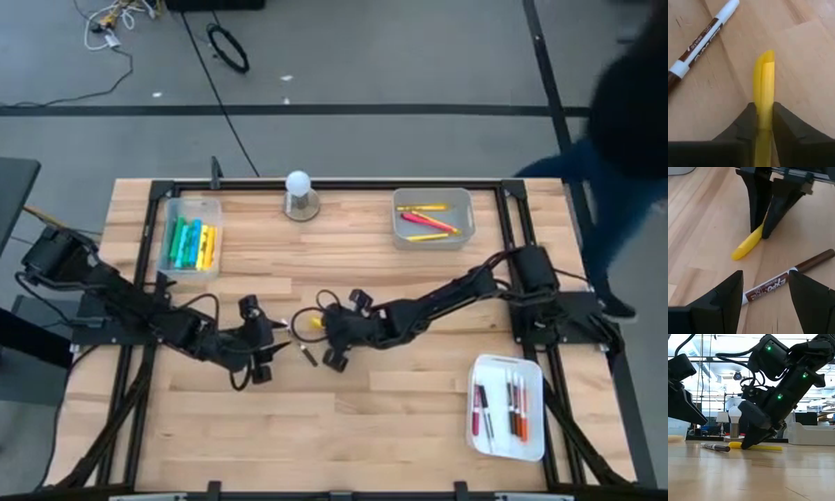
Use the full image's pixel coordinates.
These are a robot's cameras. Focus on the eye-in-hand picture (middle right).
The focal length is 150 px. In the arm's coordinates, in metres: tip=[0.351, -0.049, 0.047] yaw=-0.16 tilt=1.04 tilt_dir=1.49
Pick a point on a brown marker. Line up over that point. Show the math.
Brown marker: at (778, 281)
Spot straight below the gripper: (771, 304)
Offset right in the picture ≈ 0.010 m
Offset up in the picture ≈ 0.021 m
Picture right, in the arm's axes = (cos(yaw), sin(yaw)) = (cos(-0.16), sin(-0.16)) = (0.987, -0.159)
Picture up, in the arm's axes = (-sin(yaw), cos(yaw)) = (0.159, 0.987)
Move = offset right × picture right + offset up × picture up = 0.010 × (0.987, -0.159) + 0.021 × (0.159, 0.987) = (0.013, 0.019) m
Target = tip + move = (0.351, -0.049) + (0.013, 0.019) = (0.364, -0.030) m
Distance to move = √(0.013² + 0.019²) = 0.023 m
Lined up before moving (within 0.02 m)? 0.023 ≥ 0.02, so no
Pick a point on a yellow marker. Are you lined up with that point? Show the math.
Yellow marker: at (746, 246)
Spot straight below the gripper: (771, 304)
Offset right in the picture ≈ -0.025 m
Offset up in the picture ≈ 0.069 m
Picture right, in the arm's axes = (cos(yaw), sin(yaw)) = (cos(-0.16), sin(-0.16)) = (0.987, -0.159)
Picture up, in the arm's axes = (-sin(yaw), cos(yaw)) = (0.159, 0.987)
Move = offset right × picture right + offset up × picture up = -0.025 × (0.987, -0.159) + 0.069 × (0.159, 0.987) = (-0.014, 0.072) m
Target = tip + move = (0.351, -0.049) + (-0.014, 0.072) = (0.337, 0.023) m
Distance to move = √((-0.014)² + 0.072²) = 0.073 m
Lined up (within 0.02 m)? 0.073 ≥ 0.02, so no
